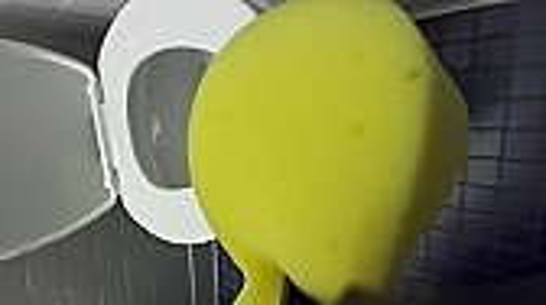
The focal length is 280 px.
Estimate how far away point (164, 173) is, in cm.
52.9
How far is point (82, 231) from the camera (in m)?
0.80
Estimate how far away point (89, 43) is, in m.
0.81
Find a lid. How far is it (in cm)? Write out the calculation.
Pixel: (40, 147)
Edges: (56, 53), (56, 238)
Apparent size = 238 - 53 = 185 px
Actual size ≈ 33.8 cm
Depth = focal length * actual size / apparent size = 280 * 33.8 / 185 = 51.2 cm
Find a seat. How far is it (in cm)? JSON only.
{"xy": [157, 215], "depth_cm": 47.0}
